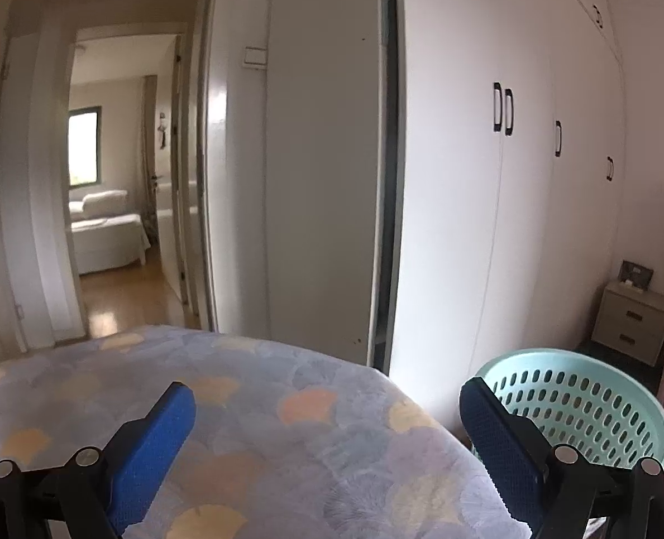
How far is the surface at (299,30) from where the picture was taken? (in cm) Digits only. -> 75
Please identify which of the surface at (44,269) and the surface at (320,303) is nearest the camera. -> surface at (320,303)
Is the camera more than 70 centimetres away from the surface at (181,13)? Reply YES or NO. -> YES
If I'm looking through this camera, how far away is the surface at (318,518)? (in cm) Digits only. -> 18
